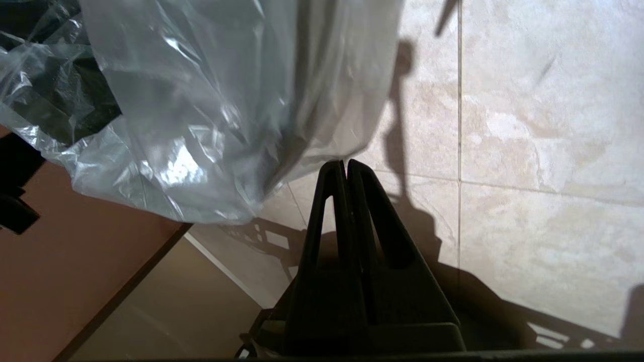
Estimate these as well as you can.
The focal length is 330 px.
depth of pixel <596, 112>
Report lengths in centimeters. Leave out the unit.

29

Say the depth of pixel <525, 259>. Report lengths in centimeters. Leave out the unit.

46

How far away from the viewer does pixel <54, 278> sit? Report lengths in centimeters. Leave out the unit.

59

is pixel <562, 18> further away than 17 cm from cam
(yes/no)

Yes.

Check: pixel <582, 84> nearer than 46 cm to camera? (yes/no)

Yes.

